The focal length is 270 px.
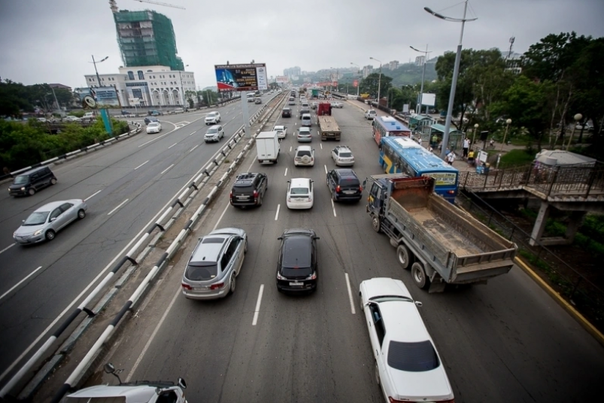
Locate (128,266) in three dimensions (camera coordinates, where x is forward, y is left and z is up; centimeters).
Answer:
(1167, 739, -275)

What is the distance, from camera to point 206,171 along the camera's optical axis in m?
21.9

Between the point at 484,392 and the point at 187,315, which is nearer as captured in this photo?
the point at 484,392

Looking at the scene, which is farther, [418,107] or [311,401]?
[418,107]

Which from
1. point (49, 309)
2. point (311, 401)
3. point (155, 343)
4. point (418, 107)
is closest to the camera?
point (311, 401)

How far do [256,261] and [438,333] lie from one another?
23.6ft

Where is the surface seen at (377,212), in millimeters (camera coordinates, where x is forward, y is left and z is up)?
(13516, -3704, -556)

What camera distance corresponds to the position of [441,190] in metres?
15.0

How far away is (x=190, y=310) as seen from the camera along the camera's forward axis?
9.38 metres

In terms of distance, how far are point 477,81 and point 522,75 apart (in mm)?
4292

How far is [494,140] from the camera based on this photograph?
34.5 meters

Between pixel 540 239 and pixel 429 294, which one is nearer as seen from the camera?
pixel 429 294

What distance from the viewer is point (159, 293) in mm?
10164

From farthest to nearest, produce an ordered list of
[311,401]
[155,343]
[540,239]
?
[540,239] > [155,343] > [311,401]

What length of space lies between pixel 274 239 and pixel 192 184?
28.5ft

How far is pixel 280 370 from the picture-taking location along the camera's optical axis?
7.37 metres

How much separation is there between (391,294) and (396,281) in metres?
0.94

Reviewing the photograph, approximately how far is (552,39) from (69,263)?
168ft

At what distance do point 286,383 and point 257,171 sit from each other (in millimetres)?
17565

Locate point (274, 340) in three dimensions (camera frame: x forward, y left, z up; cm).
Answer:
(820, 83, -416)

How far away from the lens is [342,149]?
2402 centimetres

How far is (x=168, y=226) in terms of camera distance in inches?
568

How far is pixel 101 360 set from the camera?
25.3 ft
